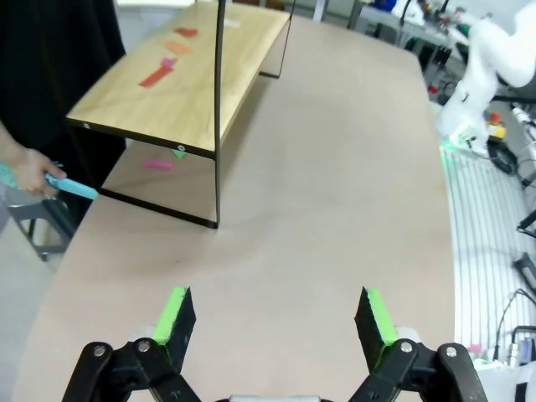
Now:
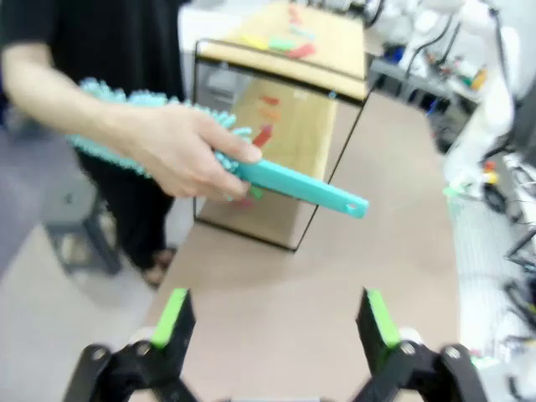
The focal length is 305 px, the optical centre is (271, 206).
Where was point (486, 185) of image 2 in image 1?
[493, 140]
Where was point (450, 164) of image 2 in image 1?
[449, 114]
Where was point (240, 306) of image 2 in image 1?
[139, 301]
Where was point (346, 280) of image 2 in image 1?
[286, 265]
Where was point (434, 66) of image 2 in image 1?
[432, 15]
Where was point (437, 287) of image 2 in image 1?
[423, 273]
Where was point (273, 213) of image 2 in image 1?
[196, 178]
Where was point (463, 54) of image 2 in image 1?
[465, 5]
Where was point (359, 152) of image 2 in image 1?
[325, 96]
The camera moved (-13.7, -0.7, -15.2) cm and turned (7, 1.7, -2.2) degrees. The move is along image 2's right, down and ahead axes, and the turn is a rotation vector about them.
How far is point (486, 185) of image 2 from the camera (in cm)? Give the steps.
Same point in image 1: (493, 140)
Lens distortion: too large to triangulate
Estimated depth ≈ 107.2 cm
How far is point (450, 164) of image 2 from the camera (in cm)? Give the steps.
Same point in image 1: (449, 114)
Lens distortion: too large to triangulate
Estimated depth ≈ 100.8 cm
